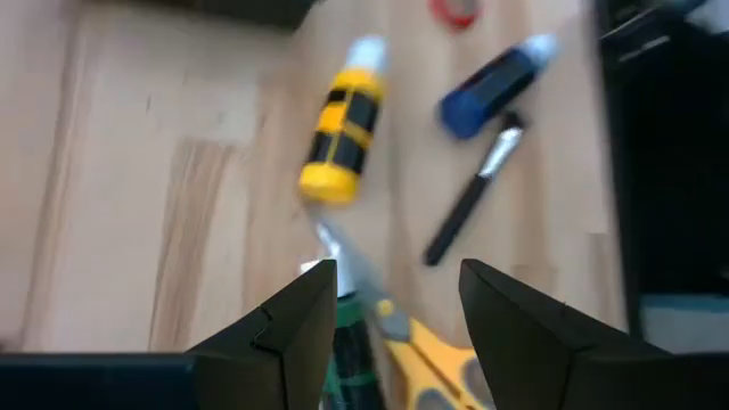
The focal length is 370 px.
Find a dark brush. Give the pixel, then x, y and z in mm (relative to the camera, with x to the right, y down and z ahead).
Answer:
(473,203), at (70, -4, 247)

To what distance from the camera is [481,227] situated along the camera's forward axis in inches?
10.07

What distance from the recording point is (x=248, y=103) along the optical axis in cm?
22.6

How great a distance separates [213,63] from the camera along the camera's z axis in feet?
0.74

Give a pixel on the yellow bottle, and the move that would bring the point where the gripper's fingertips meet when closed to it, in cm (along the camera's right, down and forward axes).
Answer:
(340,136), offset (-2.6, -5.9, 9.4)

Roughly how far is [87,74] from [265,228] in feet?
0.43

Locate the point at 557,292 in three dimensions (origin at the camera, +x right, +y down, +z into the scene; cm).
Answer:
(13.6, 6.0, 26.4)

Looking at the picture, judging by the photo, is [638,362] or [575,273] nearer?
[638,362]

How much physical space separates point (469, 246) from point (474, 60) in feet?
0.46

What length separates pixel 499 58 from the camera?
0.840ft

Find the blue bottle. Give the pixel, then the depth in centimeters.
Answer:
(492, 82), 24.4 centimeters

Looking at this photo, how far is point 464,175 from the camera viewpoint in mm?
259

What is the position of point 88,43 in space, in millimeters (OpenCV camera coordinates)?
(-159, -94, 207)

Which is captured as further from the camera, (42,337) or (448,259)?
(448,259)

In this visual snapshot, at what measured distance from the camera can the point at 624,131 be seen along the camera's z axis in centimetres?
30.8

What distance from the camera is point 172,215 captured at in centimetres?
20.5

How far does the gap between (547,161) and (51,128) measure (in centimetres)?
31.8

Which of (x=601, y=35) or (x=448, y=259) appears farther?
(x=601, y=35)

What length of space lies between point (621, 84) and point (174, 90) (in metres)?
0.35

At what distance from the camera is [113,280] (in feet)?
0.63
